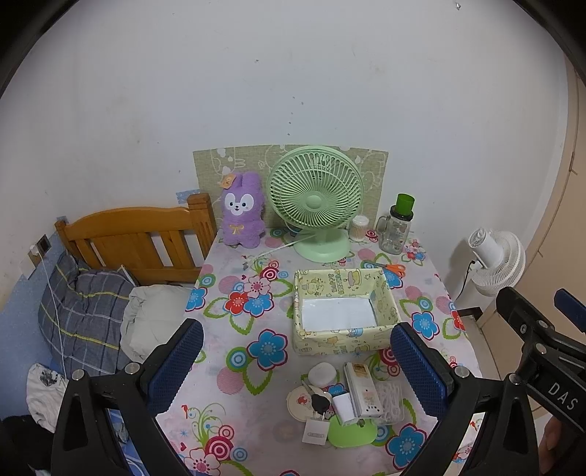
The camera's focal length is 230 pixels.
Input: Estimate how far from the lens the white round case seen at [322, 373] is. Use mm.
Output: About 378 mm from the camera.
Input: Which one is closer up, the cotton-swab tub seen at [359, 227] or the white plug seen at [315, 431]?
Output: Going with the white plug.
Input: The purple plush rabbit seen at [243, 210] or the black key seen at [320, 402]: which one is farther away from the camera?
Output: The purple plush rabbit is deeper.
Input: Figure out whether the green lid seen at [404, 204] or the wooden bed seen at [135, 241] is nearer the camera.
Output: The green lid, it seems.
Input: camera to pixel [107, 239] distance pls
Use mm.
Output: 725 mm.
